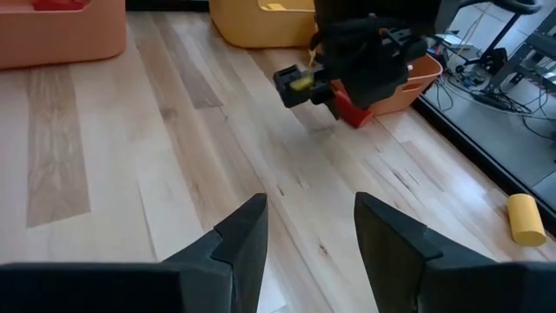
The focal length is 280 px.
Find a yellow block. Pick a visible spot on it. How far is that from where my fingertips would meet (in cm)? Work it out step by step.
Where the fingertips would meet: at (310, 205), depth ≈ 10.9 cm
Yellow block: at (526, 223), depth ≈ 33.2 cm
Ahead = object depth - fingertip depth = 33.2 - 10.9 = 22.3 cm
Right of the fingertips ≈ 27.9 cm
Down from the fingertips ≈ 5.9 cm
Distance = √(ahead² + right² + down²) = √(22.3² + 27.9² + 5.9²) = 36.2 cm
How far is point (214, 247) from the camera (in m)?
0.066
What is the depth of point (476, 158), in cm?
42.3
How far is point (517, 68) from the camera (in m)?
2.569
